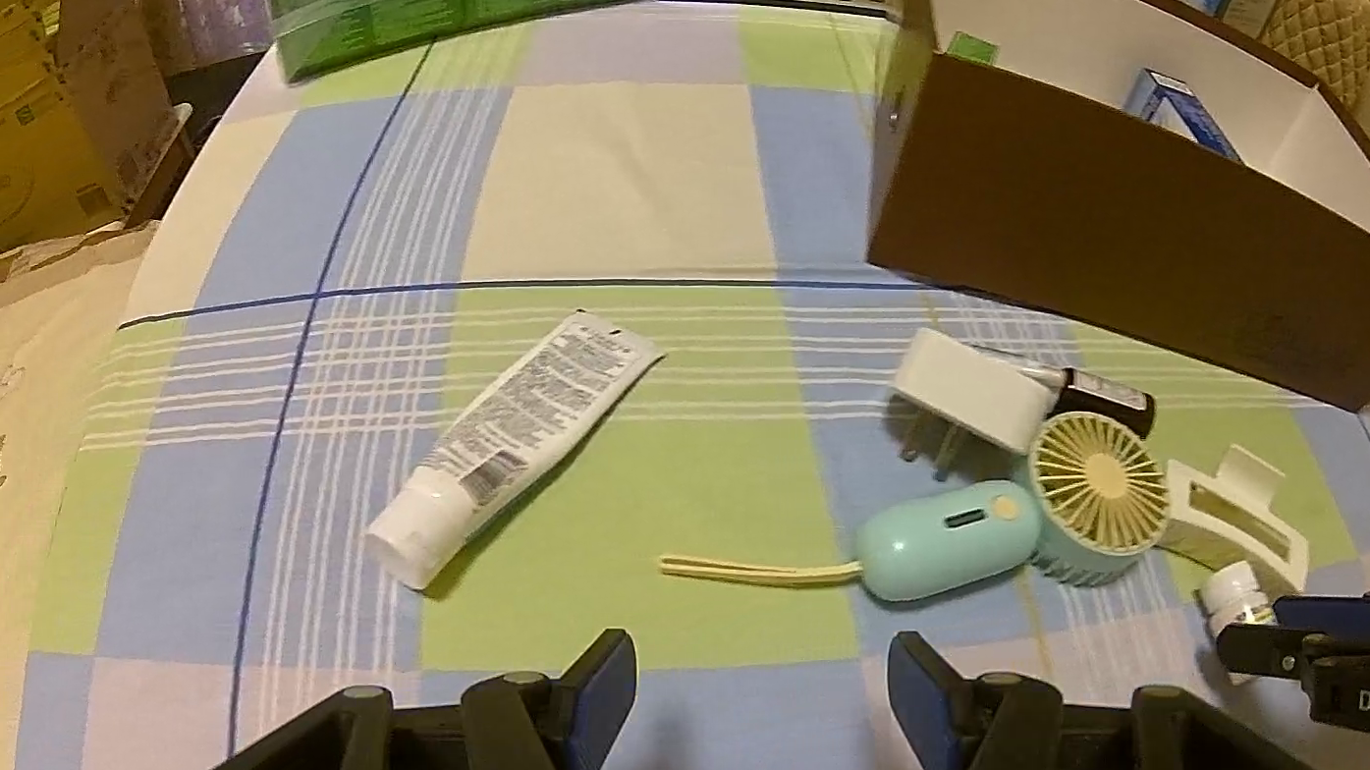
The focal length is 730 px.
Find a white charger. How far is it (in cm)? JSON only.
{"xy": [979, 394], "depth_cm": 25.4}
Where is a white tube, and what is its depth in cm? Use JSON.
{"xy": [554, 394], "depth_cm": 27.3}
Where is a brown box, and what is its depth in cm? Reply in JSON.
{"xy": [1296, 270], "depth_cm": 28.2}
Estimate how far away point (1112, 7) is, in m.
0.392
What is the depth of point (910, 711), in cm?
12.0
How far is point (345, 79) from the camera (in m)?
0.377
